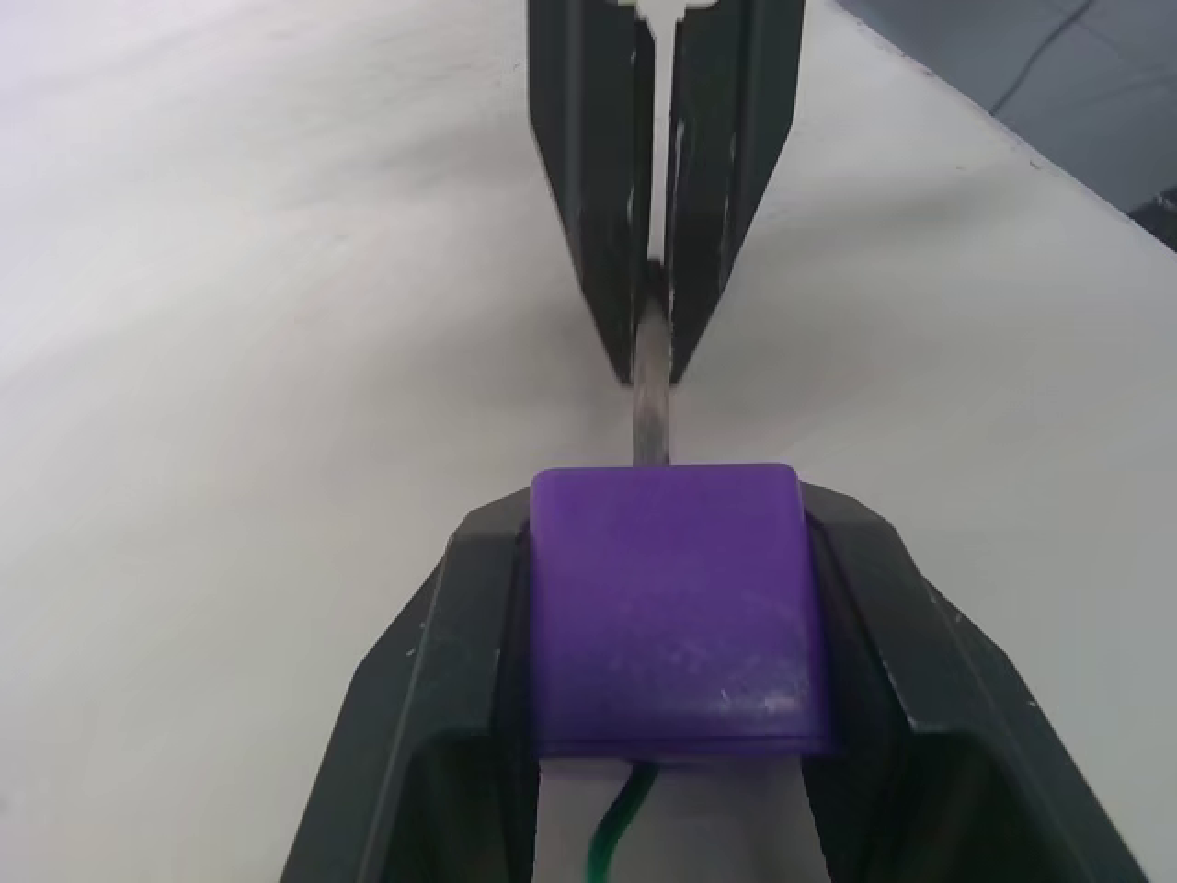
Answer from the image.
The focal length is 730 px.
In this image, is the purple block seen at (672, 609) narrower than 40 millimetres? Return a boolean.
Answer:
True
